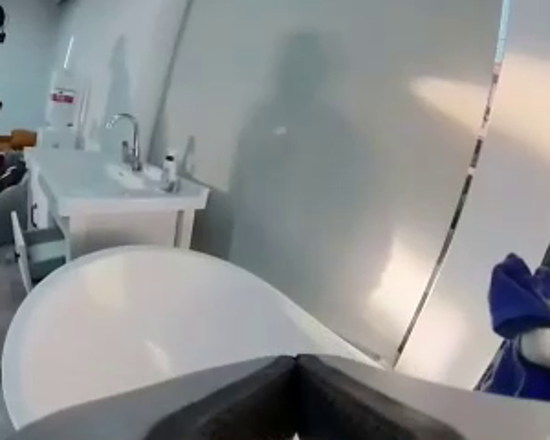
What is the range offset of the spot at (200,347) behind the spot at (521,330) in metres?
0.665 m

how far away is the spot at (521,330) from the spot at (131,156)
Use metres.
1.375 m

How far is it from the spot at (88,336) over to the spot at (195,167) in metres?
0.892 m

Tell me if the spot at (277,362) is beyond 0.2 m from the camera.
nope

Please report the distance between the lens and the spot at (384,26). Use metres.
0.733 m

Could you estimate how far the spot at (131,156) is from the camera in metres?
1.182 m

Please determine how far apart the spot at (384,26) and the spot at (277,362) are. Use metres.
0.983 m

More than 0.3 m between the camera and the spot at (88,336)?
yep

